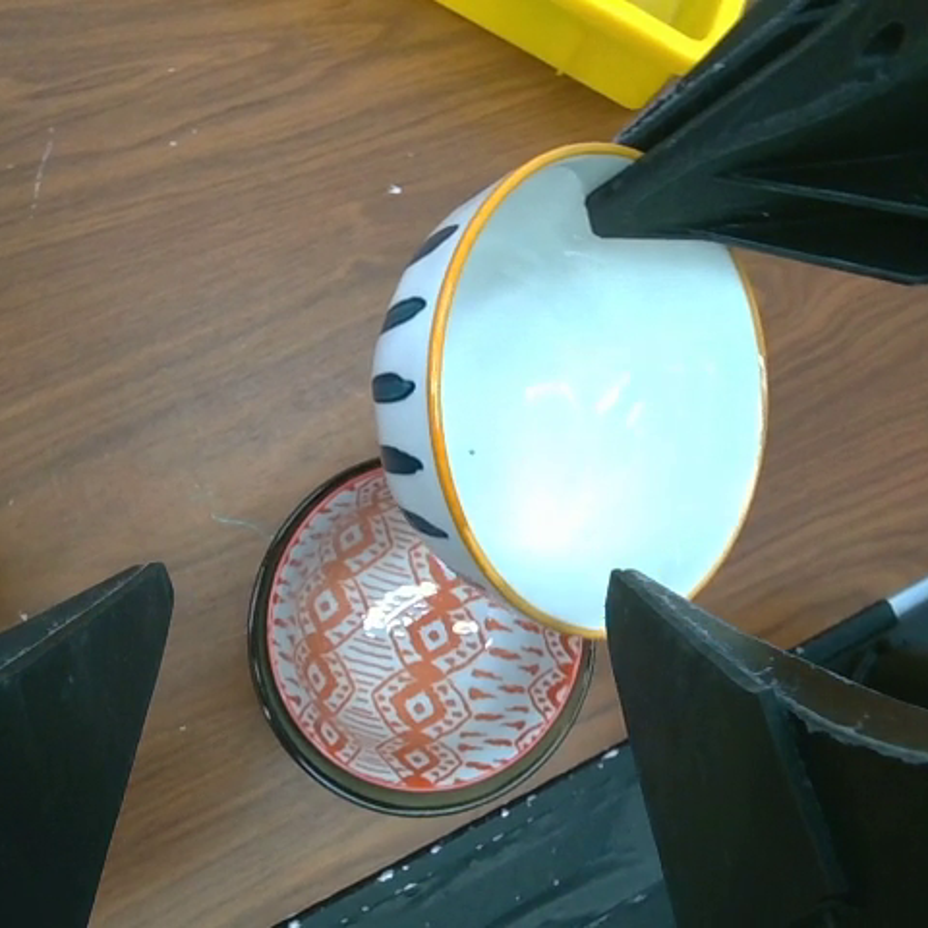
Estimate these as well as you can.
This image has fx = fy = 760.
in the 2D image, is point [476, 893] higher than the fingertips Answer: No.
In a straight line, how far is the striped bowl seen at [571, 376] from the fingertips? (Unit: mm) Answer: approx 91 mm
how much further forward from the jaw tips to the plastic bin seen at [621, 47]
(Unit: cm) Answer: The plastic bin seen at [621, 47] is 31.1 cm ahead.
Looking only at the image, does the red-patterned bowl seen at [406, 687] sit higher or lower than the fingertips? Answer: The red-patterned bowl seen at [406, 687] is lower in the image.
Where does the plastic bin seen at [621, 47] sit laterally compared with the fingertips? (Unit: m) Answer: My estimate is 0.105 m to the right.
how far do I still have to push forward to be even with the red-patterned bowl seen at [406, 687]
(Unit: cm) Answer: It's 6.0 cm.
